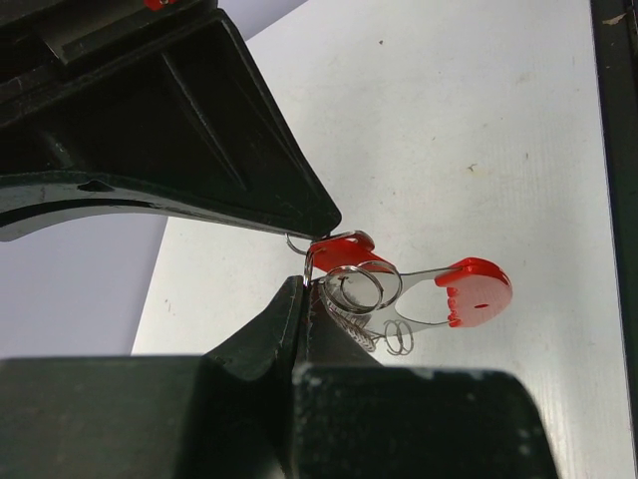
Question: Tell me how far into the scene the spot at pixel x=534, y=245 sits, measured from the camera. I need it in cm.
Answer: 32.2

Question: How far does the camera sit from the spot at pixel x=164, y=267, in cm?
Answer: 71.9

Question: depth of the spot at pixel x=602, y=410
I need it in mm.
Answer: 258

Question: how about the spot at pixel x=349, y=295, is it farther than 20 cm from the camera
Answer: No.

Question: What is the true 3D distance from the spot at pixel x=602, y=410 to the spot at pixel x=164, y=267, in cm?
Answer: 66.2

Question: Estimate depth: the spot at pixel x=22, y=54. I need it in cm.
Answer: 10.4

